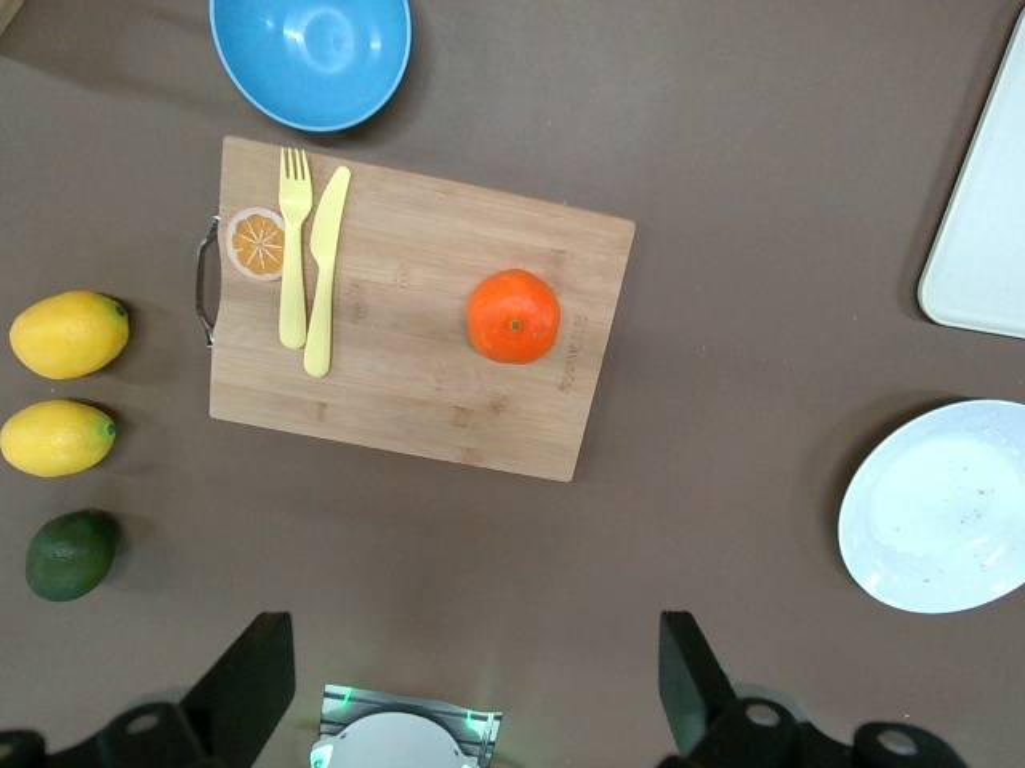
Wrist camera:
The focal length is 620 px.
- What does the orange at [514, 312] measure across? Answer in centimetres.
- The width across the orange at [514, 312] works out to 7.1cm.
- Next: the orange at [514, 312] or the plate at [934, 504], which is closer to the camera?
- In the depth comparison of the orange at [514, 312] and the plate at [934, 504], the closer one is the orange.
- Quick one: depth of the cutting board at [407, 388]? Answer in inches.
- The range from the camera to the cutting board at [407, 388] is 21.4in.
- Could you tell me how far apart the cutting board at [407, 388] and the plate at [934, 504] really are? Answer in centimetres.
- The 3D distance between the cutting board at [407, 388] and the plate at [934, 504] comes to 51.4cm.
